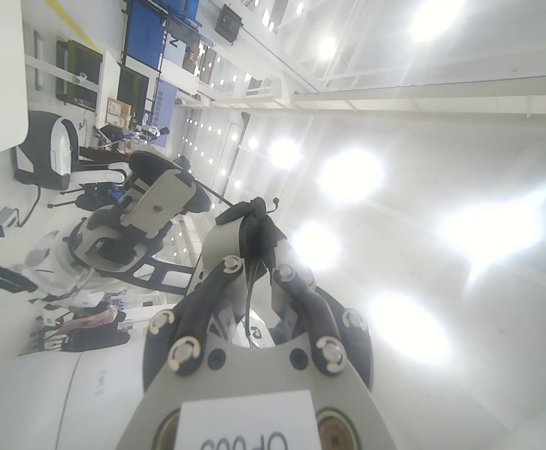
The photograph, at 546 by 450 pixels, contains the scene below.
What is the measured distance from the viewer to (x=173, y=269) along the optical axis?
23.2 centimetres

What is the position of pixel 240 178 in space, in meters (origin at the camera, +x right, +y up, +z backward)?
(-0.705, 1.463, -6.113)

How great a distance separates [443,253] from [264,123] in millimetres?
5431

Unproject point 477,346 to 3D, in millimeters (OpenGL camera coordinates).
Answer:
(3362, -1918, -2977)

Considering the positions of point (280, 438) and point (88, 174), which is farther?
point (88, 174)

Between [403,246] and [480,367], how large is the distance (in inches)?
79.94

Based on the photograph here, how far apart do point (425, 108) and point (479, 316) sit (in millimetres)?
3823

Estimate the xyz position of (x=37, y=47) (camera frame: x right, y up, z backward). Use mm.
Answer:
(-2155, 1685, -1821)

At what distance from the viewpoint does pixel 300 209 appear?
15.774 ft

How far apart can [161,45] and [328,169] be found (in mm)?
5377

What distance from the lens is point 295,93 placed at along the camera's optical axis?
5.589 m

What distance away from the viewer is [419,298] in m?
3.432

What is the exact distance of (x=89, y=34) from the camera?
2881mm

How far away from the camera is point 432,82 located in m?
3.603

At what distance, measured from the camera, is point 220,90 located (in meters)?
6.623

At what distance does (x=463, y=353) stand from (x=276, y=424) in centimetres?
487.1

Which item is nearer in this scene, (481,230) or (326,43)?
(481,230)

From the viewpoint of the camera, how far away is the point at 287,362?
6.2 centimetres

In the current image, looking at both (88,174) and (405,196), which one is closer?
(88,174)

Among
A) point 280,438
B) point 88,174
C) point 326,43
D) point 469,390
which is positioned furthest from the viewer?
point 326,43

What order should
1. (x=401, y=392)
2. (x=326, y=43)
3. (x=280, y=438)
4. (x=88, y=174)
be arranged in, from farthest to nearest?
(x=326, y=43), (x=401, y=392), (x=88, y=174), (x=280, y=438)

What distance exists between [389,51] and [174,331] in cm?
615.6

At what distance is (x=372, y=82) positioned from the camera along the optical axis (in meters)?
4.365
